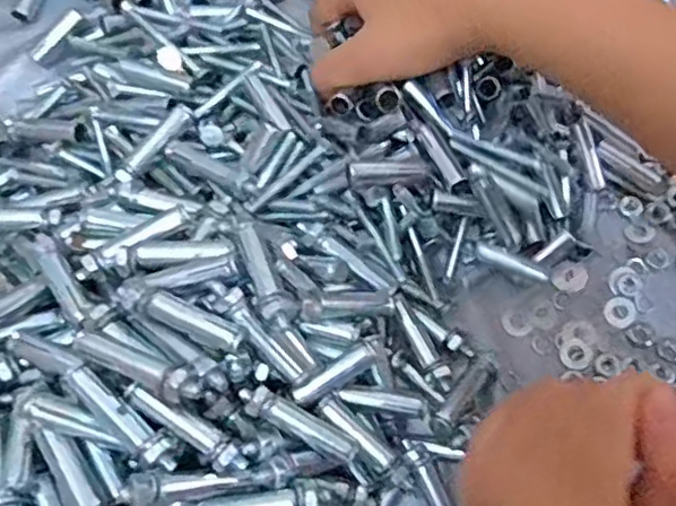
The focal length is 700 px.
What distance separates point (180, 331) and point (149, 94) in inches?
6.12

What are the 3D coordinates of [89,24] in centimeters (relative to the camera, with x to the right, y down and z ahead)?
(-14.5, -13.5, 46.5)

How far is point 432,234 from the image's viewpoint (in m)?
0.357

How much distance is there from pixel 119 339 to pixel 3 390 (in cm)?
6.1

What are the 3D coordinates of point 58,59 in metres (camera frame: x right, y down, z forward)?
(-0.161, -0.112, 0.459)

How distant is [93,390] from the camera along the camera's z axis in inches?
11.47

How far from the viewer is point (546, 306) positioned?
1.188ft

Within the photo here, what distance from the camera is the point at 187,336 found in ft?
1.005

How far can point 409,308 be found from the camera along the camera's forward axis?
1.159ft

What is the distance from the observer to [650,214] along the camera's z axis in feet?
1.236

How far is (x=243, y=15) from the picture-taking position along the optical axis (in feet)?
1.438

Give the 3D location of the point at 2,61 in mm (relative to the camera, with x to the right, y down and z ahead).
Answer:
(-196, -112, 472)

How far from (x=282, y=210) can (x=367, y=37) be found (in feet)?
0.321

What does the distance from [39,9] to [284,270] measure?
0.909ft

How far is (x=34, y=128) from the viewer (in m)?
0.425

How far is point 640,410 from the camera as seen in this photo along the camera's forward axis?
20.5 centimetres
